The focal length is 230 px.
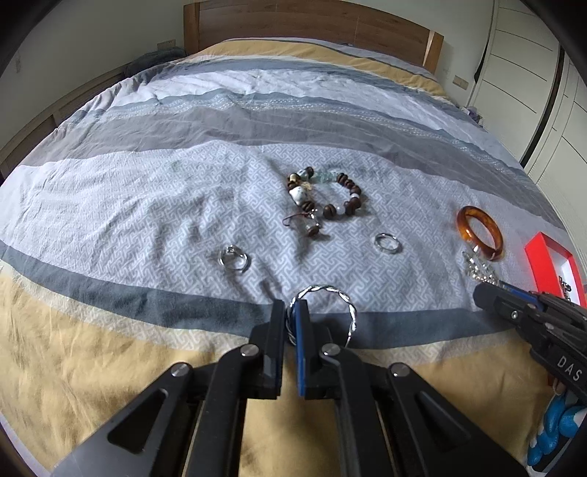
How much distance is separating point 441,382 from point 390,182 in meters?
0.19

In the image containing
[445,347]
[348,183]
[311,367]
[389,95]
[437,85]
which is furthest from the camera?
[437,85]

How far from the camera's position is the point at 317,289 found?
13.7 cm

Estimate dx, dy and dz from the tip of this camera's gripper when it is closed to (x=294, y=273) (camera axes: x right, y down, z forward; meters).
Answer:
(0.003, -0.018, 0.012)

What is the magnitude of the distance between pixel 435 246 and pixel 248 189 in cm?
17.1

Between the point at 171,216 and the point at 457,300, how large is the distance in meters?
0.24

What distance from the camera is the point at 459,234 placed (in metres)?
0.19

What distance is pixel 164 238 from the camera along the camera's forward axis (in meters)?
0.15

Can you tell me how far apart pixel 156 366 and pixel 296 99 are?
0.45 m

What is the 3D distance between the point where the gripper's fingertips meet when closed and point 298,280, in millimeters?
17

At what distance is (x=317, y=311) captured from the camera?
0.427ft

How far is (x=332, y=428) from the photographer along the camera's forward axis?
0.291ft

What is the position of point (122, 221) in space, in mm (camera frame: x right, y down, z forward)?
(-144, -22, 153)

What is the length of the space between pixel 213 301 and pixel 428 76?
1602 millimetres

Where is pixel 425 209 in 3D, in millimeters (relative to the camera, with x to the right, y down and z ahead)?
(138, -39, 198)

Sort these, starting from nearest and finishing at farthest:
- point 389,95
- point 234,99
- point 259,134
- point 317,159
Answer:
point 317,159 < point 259,134 < point 234,99 < point 389,95

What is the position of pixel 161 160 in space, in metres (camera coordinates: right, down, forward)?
(-0.142, -0.095, 0.207)

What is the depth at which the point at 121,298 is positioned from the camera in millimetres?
117

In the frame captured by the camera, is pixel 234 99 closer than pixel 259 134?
No

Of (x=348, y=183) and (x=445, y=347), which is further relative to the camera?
(x=348, y=183)

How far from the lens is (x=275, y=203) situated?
0.569 feet

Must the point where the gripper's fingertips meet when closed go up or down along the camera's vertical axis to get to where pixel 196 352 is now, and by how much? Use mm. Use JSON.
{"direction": "down", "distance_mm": 24}

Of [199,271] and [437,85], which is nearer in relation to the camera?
[199,271]

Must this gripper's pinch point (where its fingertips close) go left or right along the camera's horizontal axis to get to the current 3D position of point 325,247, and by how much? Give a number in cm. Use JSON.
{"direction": "right", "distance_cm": 2.4}

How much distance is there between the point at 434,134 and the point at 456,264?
0.36 meters

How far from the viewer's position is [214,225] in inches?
6.22

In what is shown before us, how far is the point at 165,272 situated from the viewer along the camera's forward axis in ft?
0.43
